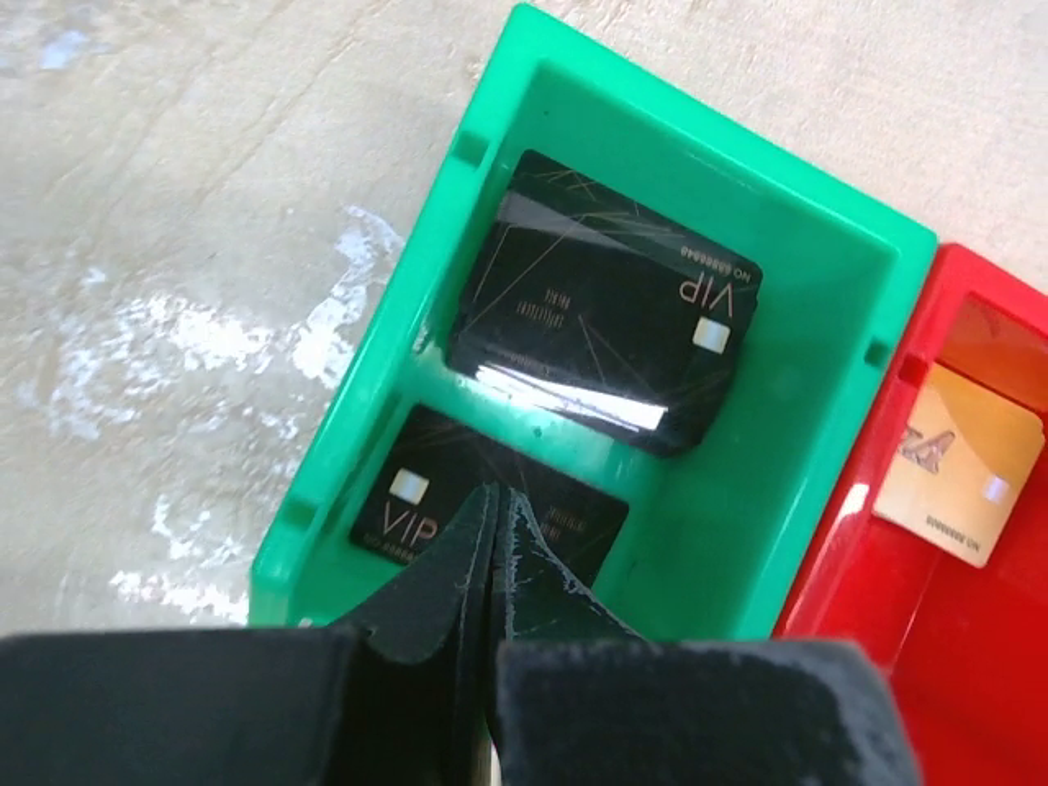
Q1. If you stuck a marker halfway between the tan card located at (970,449) and the dark card located at (606,315), which side of the marker would the tan card located at (970,449) be on, right or left?
A1. Right

Q2. If the box drawn around the tan card located at (970,449) is expanded until it covers the dark card located at (606,315) too, which vertical edge of the box stays where it was, the left or right one?
A2. Right

Q3. If a horizontal line sweeps up the photo from its bottom edge, which would it touch first, the dark card located at (606,315) or the tan card located at (970,449)?
A3. The tan card

